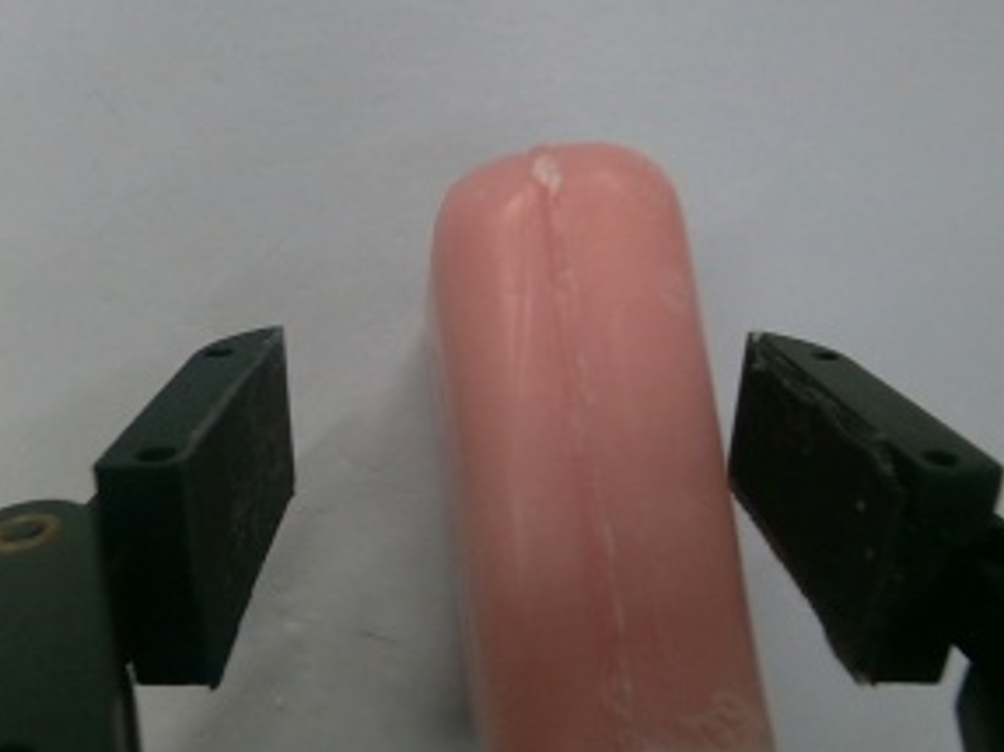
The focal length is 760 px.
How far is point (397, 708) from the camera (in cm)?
12.2
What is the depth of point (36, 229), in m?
0.132
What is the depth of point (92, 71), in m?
0.138
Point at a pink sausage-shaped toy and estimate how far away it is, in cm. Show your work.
Pixel: (620, 722)
Endpoints: (456, 515), (722, 470)
Size in pixels = sqrt((722 - 456)^2 + (515 - 470)^2) = 270 px
True size: about 2.9 cm
Depth = focal length * true size / size in pixels = 760 * 2.9 / 270 = 8.2 cm
